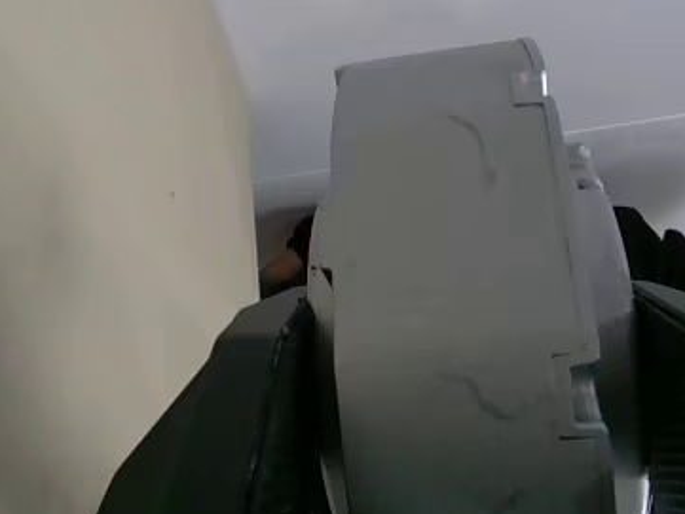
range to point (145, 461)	6.9 centimeters
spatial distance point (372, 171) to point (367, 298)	1.9 centimeters
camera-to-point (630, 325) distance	8.6 centimeters
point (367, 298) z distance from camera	8.2 centimeters
